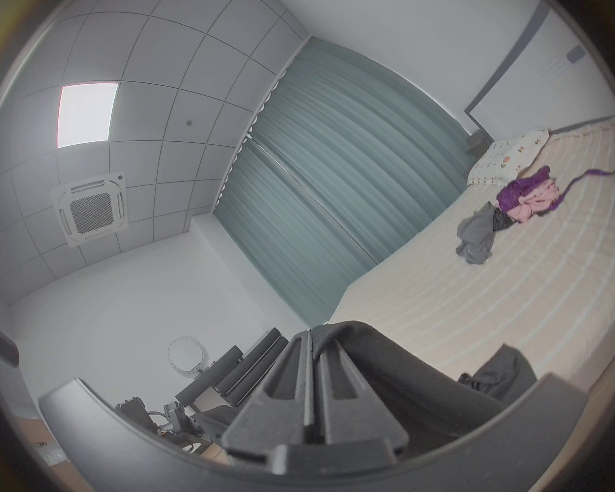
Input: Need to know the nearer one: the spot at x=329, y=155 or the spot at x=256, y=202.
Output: the spot at x=329, y=155
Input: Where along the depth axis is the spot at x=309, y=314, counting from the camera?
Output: approx. 2.67 m
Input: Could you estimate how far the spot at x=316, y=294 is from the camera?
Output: approx. 2.48 m
